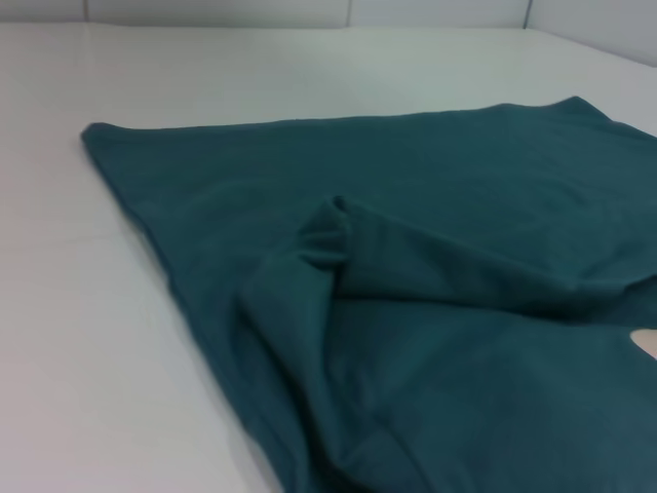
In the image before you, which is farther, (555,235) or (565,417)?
(555,235)

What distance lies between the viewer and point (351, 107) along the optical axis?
0.643 m

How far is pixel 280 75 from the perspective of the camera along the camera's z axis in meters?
0.723

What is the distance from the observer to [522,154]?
1.839ft

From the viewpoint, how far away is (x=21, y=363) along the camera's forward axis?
0.270m

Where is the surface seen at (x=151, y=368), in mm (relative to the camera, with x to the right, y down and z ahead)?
(-74, 51, 275)

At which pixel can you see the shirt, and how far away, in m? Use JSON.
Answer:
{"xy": [431, 307], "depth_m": 0.331}

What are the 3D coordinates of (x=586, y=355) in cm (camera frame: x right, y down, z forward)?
(12.9, 5.1, 30.8)

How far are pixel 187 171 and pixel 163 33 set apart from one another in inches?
18.47

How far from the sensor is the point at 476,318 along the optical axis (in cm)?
32.6

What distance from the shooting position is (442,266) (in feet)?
1.116

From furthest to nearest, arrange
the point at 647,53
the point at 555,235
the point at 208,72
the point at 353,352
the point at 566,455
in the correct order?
the point at 647,53 → the point at 208,72 → the point at 555,235 → the point at 353,352 → the point at 566,455

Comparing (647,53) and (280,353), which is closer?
(280,353)

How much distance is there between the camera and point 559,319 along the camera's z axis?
33.6cm

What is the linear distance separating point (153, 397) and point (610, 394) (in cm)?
20.1

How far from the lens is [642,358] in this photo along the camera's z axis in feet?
1.021

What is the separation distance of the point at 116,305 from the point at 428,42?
2.603 ft

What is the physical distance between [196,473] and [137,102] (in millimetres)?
438
